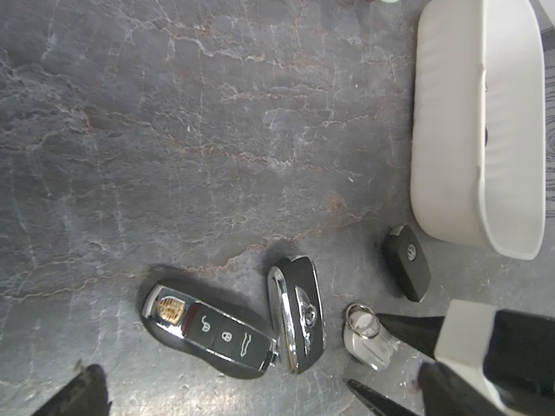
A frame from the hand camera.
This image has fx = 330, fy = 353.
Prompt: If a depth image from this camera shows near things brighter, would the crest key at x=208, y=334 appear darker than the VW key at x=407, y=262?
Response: No

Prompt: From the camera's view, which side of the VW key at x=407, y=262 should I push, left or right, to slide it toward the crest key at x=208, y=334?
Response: Right

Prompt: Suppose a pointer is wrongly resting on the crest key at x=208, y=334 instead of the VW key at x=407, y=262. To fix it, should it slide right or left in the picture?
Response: Right

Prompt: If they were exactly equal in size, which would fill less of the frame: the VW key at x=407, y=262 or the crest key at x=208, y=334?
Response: The VW key

